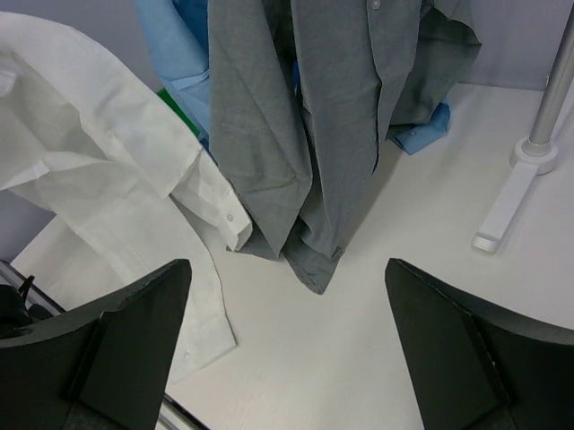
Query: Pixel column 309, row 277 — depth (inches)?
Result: about 20.1 in
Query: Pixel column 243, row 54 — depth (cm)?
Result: about 31.8 cm
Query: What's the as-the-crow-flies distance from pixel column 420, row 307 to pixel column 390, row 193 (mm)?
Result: about 469 mm
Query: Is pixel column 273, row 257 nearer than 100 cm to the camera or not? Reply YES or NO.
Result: YES
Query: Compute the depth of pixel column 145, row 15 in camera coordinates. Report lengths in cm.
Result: about 36.1 cm
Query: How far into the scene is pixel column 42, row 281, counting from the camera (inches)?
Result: about 26.5 in
